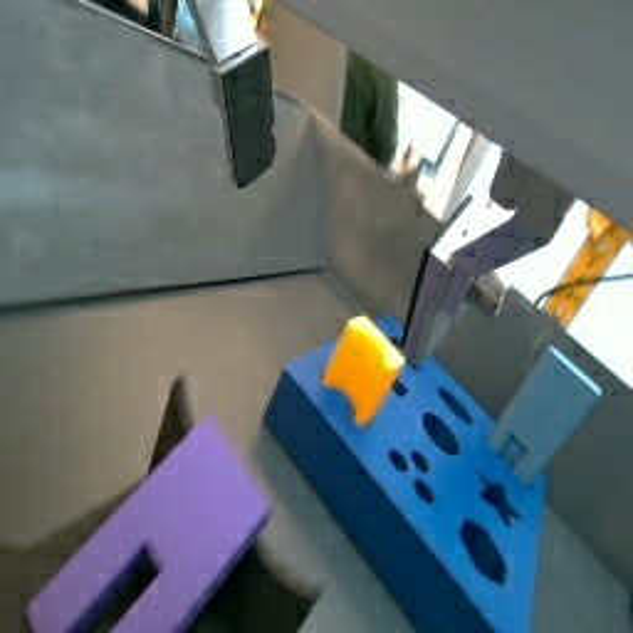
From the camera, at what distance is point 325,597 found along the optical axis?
270 millimetres

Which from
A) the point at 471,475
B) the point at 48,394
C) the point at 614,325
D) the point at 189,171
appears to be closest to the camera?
the point at 48,394

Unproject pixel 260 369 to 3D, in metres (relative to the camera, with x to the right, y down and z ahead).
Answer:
(-0.050, 0.041, 0.398)

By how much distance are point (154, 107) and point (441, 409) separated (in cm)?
39.3

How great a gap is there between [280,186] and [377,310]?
0.675ft

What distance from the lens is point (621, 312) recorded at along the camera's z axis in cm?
166.3

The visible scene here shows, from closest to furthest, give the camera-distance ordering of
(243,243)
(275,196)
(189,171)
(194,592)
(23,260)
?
(194,592), (23,260), (189,171), (243,243), (275,196)

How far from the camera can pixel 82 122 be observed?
13.73 inches

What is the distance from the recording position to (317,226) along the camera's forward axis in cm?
63.7

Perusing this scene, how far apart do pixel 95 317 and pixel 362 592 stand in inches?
10.92

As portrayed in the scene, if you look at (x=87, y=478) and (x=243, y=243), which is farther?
(x=243, y=243)

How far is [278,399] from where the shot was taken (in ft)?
1.116

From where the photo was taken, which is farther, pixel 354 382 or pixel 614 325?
pixel 614 325

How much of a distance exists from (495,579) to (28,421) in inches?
13.87

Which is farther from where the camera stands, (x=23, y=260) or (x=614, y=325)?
(x=614, y=325)

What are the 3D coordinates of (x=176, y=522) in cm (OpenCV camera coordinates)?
(-6.4, 7.5, 18.6)

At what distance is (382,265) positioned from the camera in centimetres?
60.4

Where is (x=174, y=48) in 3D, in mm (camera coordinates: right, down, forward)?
(-155, -232, 440)

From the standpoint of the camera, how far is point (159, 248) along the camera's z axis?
0.399 metres

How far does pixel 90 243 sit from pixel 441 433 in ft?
1.210

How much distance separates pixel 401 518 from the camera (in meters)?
0.285

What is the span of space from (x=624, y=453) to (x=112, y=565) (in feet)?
1.806

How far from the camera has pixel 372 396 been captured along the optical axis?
1.050 feet
